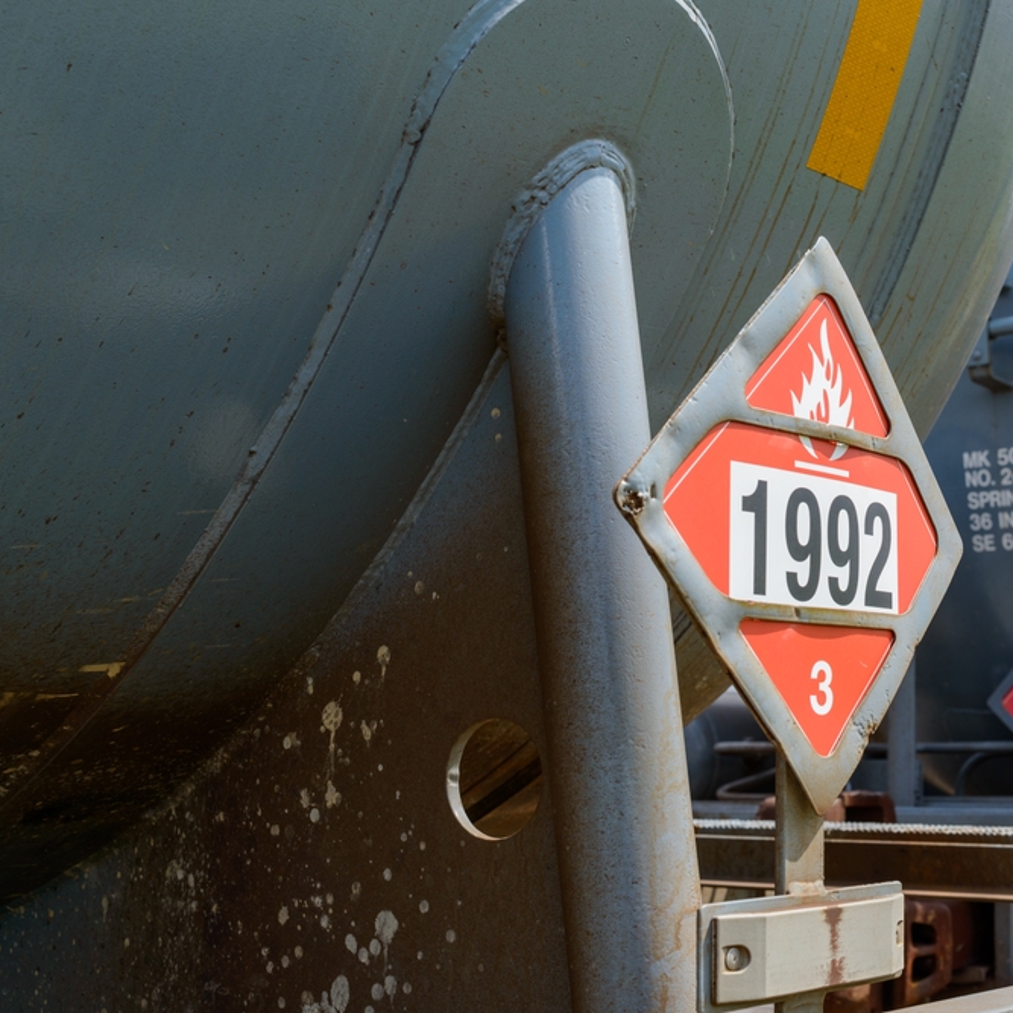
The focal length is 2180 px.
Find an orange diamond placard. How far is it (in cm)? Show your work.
Position in the image: (799, 523)
Opposite edges: (781, 286), (826, 805)
Span in the image = sqrt((826 - 781)^2 + (805 - 286)^2) = 521 px
True span ≈ 33.5 cm
Distance from the camera = focal length * true span / span in the image = 2180 * 33.5 / 521 = 140.2 cm
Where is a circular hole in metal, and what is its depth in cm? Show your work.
Position in the image: (494, 779)
Opposite edges: (489, 840), (498, 719)
Span in the image = sqrt((498 - 489)^2 + (840 - 719)^2) = 121 px
True span ≈ 9.1 cm
Distance from the camera = focal length * true span / span in the image = 2180 * 9.1 / 121 = 164.0 cm
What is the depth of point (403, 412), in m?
1.51
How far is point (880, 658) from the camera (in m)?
1.44
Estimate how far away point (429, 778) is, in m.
1.49
